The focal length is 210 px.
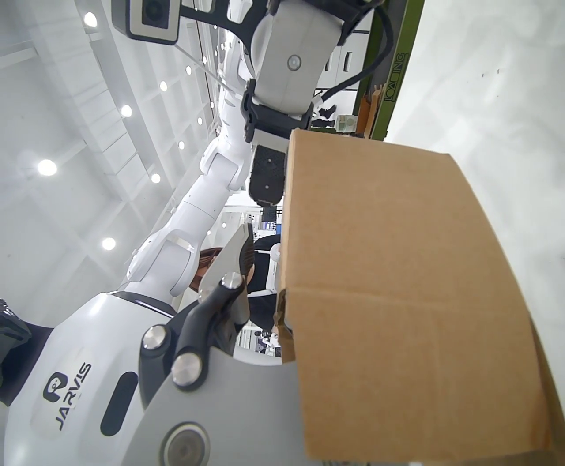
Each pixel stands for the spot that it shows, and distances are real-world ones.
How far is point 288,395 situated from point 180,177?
562.3 centimetres

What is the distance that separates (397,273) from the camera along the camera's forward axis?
6.2cm

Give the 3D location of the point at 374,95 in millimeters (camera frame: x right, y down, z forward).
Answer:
(380, -488, 799)

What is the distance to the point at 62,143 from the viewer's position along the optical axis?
2.91m

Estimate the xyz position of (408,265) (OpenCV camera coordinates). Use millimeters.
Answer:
(41, 14, 63)

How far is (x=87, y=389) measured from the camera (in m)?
0.22

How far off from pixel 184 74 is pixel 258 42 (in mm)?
5997

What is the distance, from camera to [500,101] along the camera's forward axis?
20.6cm

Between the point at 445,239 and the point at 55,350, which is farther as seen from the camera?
the point at 55,350

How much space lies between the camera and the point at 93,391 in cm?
22.4

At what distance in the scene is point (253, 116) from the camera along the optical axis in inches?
5.36

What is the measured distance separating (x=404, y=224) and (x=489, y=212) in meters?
0.26

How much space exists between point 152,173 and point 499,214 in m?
5.17

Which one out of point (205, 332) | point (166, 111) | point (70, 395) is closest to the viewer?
point (205, 332)

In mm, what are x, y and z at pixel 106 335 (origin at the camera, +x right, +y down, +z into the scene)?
(-235, 158, 273)

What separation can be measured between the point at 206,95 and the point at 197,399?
6605mm

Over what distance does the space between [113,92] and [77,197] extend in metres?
1.91

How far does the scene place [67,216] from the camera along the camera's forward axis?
310.4cm

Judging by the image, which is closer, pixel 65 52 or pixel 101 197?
pixel 65 52

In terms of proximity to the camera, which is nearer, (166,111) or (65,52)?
(65,52)

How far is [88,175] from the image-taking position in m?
3.33

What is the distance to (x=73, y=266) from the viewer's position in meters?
3.22

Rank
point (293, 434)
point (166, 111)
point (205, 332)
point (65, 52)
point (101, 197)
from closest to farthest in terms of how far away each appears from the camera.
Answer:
point (293, 434) < point (205, 332) < point (65, 52) < point (101, 197) < point (166, 111)
